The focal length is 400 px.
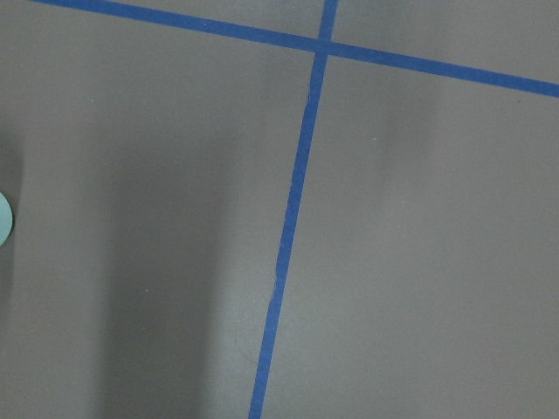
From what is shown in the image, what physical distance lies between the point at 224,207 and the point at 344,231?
0.099 metres

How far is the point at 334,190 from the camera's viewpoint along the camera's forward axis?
324mm

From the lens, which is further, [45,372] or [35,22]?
[45,372]

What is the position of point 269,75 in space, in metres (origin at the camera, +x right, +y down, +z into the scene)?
(-0.008, -0.104, 0.316)

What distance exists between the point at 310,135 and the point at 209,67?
0.095 m

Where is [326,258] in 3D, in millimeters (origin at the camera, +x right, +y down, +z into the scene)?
(38, 41, 328)

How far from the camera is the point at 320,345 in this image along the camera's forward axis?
0.333 metres

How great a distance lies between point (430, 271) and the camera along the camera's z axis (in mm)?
330

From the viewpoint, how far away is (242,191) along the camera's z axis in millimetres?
323

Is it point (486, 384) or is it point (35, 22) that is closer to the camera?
point (35, 22)

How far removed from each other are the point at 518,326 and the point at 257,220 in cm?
23.5

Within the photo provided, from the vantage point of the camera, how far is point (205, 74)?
1.035 ft

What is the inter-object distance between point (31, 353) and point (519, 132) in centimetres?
43.6

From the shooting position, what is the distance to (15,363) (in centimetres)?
33.0

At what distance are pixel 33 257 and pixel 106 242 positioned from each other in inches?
2.36

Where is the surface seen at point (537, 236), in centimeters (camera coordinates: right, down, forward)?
(21.1, 2.3, 32.9)

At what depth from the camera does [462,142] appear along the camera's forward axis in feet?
1.058

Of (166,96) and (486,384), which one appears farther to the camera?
(486,384)

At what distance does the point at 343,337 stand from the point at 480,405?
0.132 m

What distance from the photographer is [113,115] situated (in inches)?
12.45

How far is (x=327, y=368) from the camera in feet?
1.099
